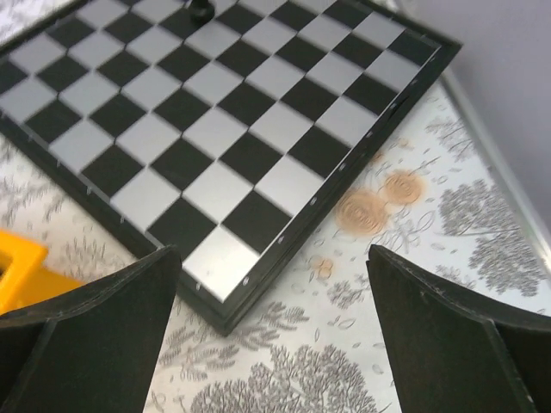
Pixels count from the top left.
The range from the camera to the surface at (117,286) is 3.8 inches.
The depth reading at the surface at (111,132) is 10.1 inches.
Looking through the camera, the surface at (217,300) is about 8.0 inches away.
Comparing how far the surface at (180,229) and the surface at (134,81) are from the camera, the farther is the surface at (134,81).
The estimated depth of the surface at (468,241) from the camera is 9.6 inches.
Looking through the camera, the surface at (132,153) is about 9.8 inches away.
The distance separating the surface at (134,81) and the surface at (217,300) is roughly 7.7 inches.
